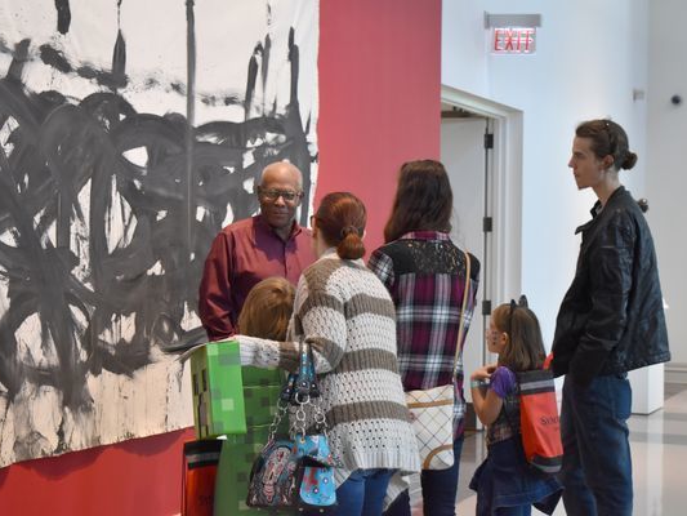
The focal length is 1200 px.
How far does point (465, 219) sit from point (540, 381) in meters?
5.59

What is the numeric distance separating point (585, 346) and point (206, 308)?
4.34 feet

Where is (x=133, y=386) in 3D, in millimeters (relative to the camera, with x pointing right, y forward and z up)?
(-797, 4564, -486)

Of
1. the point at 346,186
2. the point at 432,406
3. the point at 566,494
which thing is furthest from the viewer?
the point at 346,186

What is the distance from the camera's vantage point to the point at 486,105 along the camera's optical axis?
940 centimetres

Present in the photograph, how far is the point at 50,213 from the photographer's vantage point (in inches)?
160

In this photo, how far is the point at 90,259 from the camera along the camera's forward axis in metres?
4.29

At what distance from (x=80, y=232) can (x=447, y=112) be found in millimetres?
5983

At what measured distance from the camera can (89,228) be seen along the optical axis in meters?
4.27

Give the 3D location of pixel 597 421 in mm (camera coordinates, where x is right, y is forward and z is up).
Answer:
(843, 3993, -541)

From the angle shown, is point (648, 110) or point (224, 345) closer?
point (224, 345)

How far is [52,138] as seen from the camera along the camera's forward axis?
407cm

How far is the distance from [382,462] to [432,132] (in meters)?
4.43

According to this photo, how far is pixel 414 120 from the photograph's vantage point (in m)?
7.07

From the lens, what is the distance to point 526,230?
32.6ft

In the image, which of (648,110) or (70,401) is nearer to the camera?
(70,401)

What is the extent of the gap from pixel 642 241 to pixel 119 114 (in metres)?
1.93

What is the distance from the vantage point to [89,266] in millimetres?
4283

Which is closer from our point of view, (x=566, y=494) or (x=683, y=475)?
(x=566, y=494)

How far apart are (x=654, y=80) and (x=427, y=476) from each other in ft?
40.2

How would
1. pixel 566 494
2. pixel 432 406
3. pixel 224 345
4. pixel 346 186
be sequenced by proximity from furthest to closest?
1. pixel 346 186
2. pixel 566 494
3. pixel 432 406
4. pixel 224 345

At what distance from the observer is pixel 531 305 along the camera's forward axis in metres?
10.2

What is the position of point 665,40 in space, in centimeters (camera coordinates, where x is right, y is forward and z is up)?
(405, 1511, 273)
